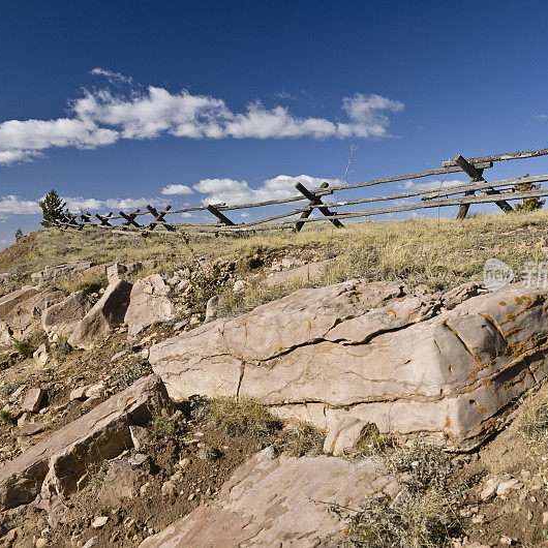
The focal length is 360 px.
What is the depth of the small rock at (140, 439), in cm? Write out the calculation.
Edge pixels: (139, 426), (139, 449)
Physical size ≈ 28.4 cm
Apparent size = 449 − 426 = 23 px
Depth = focal length × physical size ÷ apparent size = 360 × 28.4 ÷ 23 = 444.5 cm
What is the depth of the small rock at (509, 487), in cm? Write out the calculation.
Edge pixels: (496, 493), (523, 483)
Physical size ≈ 19.8 cm
Apparent size = √((523 − 496)² + (493 − 483)²) = 29 px
Depth = focal length × physical size ÷ apparent size = 360 × 19.8 ÷ 29 = 245.8 cm
